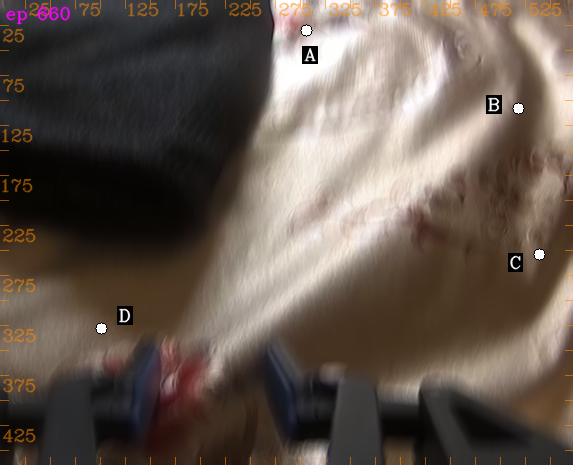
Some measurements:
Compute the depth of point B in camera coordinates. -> Around 302 mm.
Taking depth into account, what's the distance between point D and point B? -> About 290 mm, straight-line.
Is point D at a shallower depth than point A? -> yep
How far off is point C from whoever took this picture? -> I'd estimate 222 mm.
